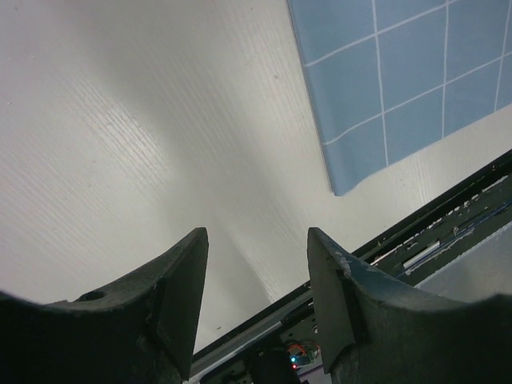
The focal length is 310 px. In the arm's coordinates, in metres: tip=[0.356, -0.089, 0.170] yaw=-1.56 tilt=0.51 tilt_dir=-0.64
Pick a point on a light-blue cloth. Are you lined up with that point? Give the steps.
Light-blue cloth: pixel (402, 72)
Spot straight below the gripper: (201, 136)
Gap right in the picture ≈ 0.212 m
Gap up in the picture ≈ 0.045 m
Picture right, in the arm's axes = (cos(yaw), sin(yaw)) = (cos(-1.56), sin(-1.56)) = (0.011, -1.000)
Picture up, in the arm's axes = (-sin(yaw), cos(yaw)) = (1.000, 0.011)
Move = gap right × picture right + gap up × picture up = 0.212 × (0.011, -1.000) + 0.045 × (1.000, 0.011) = (0.047, -0.212) m
New position = tip + move = (0.356, -0.089) + (0.047, -0.212) = (0.403, -0.301) m
Length of the move = √(0.047² + (-0.212)²) = 0.217 m
Lined up (within 0.02 m)? 0.217 ≥ 0.02, so no
